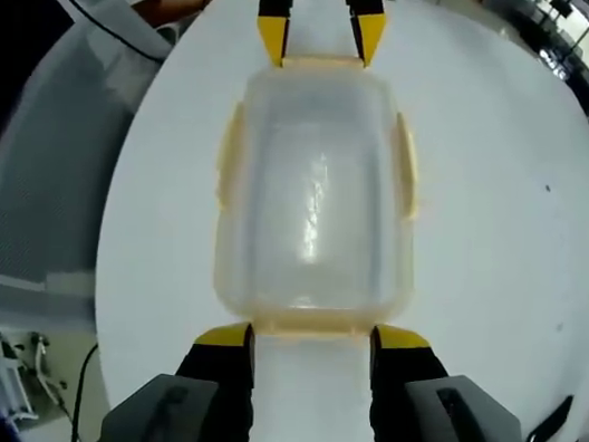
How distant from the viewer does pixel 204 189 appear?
8.05 inches

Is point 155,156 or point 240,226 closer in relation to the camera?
point 240,226

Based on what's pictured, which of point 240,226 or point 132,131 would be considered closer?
point 240,226

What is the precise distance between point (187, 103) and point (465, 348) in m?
0.396

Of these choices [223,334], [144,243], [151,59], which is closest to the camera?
[223,334]

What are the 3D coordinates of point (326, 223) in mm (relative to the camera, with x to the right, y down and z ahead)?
(26, 2, 191)

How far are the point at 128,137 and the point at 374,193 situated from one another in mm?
291

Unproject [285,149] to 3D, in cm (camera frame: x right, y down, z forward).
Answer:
(-0.9, -6.5, 20.8)

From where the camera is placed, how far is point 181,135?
22.2 centimetres

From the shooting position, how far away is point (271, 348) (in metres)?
0.170

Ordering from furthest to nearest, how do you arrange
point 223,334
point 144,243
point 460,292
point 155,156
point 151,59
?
1. point 151,59
2. point 155,156
3. point 144,243
4. point 460,292
5. point 223,334

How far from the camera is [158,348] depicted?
0.562 ft

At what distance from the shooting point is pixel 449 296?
17.0cm

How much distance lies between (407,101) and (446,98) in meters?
0.065

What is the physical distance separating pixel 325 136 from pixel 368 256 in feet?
0.376

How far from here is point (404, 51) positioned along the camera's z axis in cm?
24.4

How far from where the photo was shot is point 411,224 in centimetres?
18.7

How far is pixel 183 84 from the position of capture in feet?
0.797

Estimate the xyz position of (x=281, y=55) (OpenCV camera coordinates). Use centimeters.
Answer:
(-1.2, -12.4, 14.6)

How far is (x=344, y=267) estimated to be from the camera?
182 mm

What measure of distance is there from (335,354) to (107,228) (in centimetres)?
26.3

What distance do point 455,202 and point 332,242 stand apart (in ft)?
0.425

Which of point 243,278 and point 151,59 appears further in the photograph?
point 151,59
